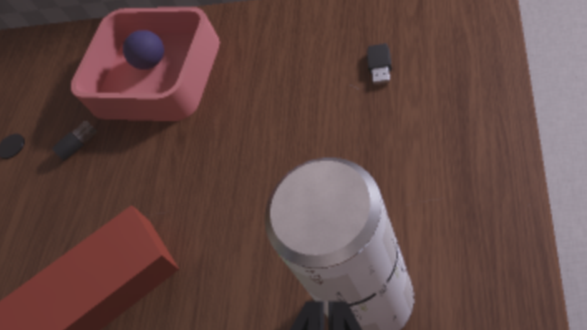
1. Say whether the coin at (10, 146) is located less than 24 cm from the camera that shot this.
Nope
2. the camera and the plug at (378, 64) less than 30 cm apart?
Nope
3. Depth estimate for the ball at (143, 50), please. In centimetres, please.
Approximately 50.4 cm
